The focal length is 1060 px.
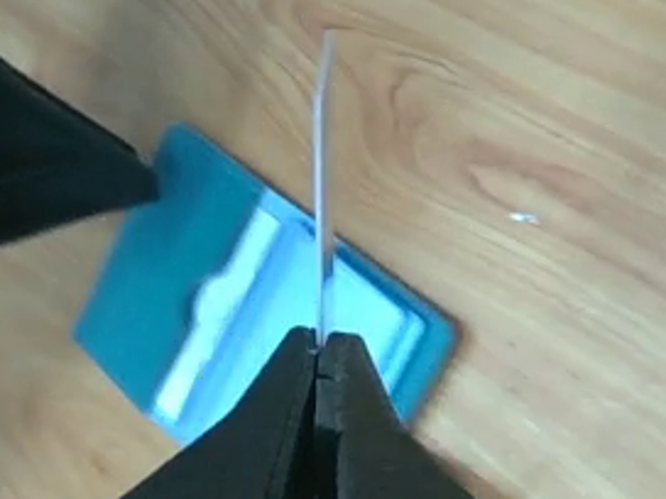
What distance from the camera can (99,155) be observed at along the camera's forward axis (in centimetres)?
39.9

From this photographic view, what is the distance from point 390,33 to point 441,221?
7.4 cm

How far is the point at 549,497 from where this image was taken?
12.75 inches

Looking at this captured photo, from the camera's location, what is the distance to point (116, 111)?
1.516 ft

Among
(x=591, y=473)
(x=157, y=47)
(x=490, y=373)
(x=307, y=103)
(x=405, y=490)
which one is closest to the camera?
(x=405, y=490)

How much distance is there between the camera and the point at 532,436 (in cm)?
32.9

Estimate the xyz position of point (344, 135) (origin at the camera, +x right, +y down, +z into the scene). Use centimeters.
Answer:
(0.4, -4.2, 38.5)

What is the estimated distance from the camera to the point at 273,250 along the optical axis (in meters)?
0.39

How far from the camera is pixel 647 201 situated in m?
0.31

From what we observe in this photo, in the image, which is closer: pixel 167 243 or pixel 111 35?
pixel 167 243

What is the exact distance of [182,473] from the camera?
92 millimetres

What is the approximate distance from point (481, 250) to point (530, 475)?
74 millimetres

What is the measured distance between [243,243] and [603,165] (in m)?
0.14

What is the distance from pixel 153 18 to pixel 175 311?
13.0 cm

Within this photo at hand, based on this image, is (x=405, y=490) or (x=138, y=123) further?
(x=138, y=123)

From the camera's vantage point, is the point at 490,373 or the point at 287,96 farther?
the point at 287,96

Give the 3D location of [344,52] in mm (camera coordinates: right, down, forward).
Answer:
(4, -73, 389)

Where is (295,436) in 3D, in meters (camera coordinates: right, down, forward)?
(-0.004, 0.018, 0.101)

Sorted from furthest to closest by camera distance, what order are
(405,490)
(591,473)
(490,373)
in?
1. (490,373)
2. (591,473)
3. (405,490)

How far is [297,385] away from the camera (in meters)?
0.12

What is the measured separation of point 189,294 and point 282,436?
0.32 m

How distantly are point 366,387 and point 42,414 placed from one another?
38.0 cm

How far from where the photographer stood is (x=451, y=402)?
34.7cm
